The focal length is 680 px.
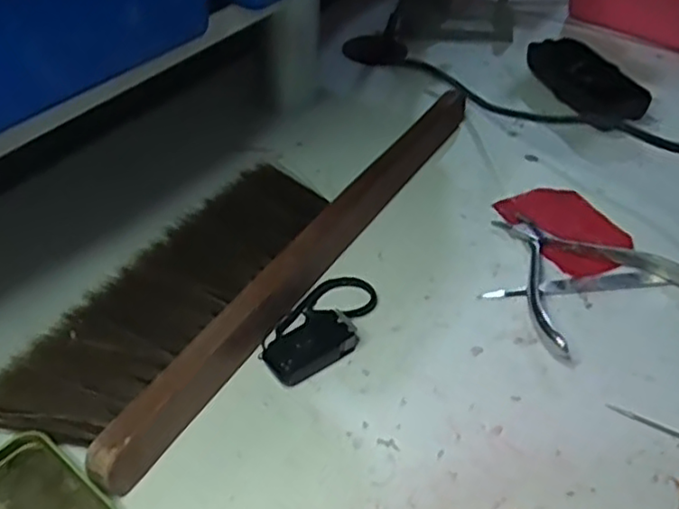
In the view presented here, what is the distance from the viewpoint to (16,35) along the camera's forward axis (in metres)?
0.228

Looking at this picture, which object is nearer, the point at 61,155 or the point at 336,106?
the point at 61,155

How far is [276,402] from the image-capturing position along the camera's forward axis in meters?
0.328

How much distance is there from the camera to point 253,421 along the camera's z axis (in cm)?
32.1

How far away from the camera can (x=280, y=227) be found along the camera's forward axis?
391 millimetres

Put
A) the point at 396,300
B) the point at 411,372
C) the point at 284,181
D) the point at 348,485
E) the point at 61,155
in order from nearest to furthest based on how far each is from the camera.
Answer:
1. the point at 348,485
2. the point at 411,372
3. the point at 396,300
4. the point at 284,181
5. the point at 61,155

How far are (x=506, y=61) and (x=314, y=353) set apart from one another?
0.393 metres

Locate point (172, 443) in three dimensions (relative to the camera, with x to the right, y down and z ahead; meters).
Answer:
(-0.076, 0.086, 0.311)

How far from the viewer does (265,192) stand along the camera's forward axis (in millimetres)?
419

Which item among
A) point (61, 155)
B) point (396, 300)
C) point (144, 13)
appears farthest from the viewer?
point (61, 155)

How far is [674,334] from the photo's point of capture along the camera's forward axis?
36.3cm

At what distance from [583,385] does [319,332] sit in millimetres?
136

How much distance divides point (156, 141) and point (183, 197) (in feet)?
0.149

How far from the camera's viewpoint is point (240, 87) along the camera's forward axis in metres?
0.496

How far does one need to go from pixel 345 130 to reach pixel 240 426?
10.81 inches

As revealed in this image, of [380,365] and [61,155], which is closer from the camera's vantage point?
[380,365]

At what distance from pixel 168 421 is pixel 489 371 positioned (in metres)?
0.159

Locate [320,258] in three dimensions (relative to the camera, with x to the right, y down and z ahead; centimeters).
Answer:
(-1.0, 0.2, 38.0)

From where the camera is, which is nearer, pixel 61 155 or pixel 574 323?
pixel 574 323

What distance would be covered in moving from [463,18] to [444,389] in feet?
1.503

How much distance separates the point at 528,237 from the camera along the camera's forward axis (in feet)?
1.363

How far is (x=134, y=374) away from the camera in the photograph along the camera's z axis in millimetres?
312

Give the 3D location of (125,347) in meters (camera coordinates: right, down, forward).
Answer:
(-0.102, 0.044, 0.327)
